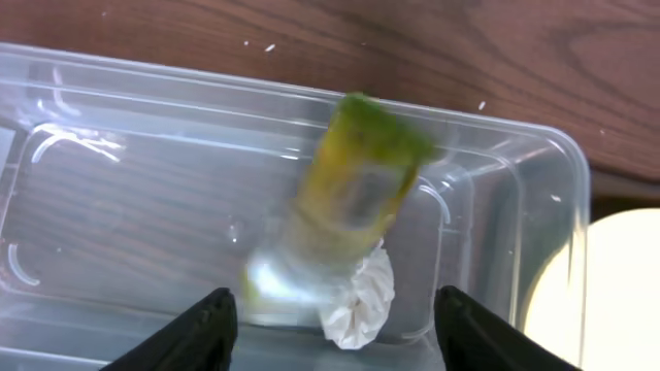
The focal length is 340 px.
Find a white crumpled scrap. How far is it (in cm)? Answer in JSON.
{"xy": [358, 303], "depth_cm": 19.2}
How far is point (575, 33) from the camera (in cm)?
25.4
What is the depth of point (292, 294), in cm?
20.5
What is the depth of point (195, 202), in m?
0.225
